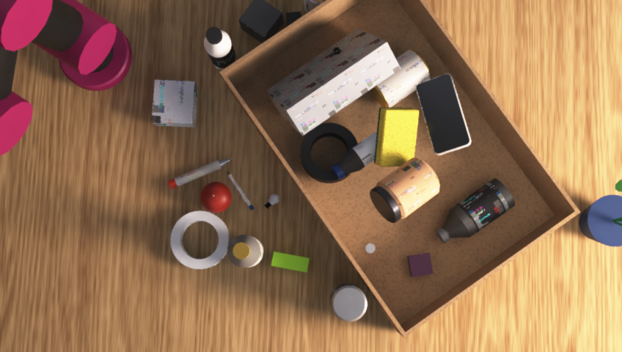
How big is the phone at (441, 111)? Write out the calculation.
Real span ≈ 15.2 cm
Edges: (432, 78), (453, 151)
Span in the image = √((453 − 432)² + (151 − 78)²) = 76 px
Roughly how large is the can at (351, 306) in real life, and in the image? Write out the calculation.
Real span ≈ 7.0 cm
Edges: (334, 289), (361, 316)
Span in the image = √((361 − 334)² + (316 − 289)²) = 38 px
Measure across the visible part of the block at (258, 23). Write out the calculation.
Real span ≈ 7.4 cm
Edges: (250, 35), (271, 5)
Span in the image = √((271 − 250)² + (35 − 5)²) = 37 px
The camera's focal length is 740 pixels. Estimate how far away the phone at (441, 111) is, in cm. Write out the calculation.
Distance from the camera = focal length × real span / span in the image = 740 × 15.2 / 76 = 148.0 cm
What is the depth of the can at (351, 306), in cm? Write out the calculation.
Distance from the camera = focal length × real span / span in the image = 740 × 7.0 / 38 = 136.3 cm
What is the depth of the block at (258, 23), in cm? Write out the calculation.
Distance from the camera = focal length × real span / span in the image = 740 × 7.4 / 37 = 148.0 cm
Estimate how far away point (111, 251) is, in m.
1.476
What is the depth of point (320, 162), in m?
1.492
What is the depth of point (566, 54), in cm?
151.9
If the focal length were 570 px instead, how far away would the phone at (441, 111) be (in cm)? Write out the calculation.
Distance from the camera = focal length × real span / span in the image = 570 × 15.2 / 76 = 114.0 cm
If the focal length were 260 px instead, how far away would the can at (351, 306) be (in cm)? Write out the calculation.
Distance from the camera = focal length × real span / span in the image = 260 × 7.0 / 38 = 47.9 cm
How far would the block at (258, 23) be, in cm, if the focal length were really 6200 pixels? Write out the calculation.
Distance from the camera = focal length × real span / span in the image = 6200 × 7.4 / 37 = 1240.0 cm
